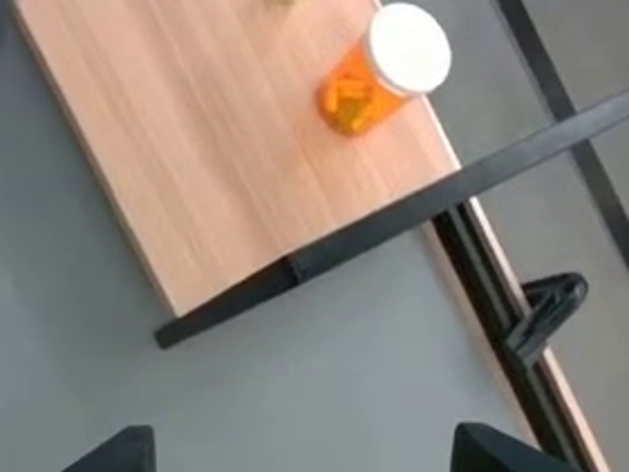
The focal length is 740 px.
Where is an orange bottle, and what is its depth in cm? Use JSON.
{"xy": [395, 65], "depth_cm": 34.4}
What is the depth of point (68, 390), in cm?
37.8
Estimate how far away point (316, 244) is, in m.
0.234
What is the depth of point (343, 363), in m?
0.432
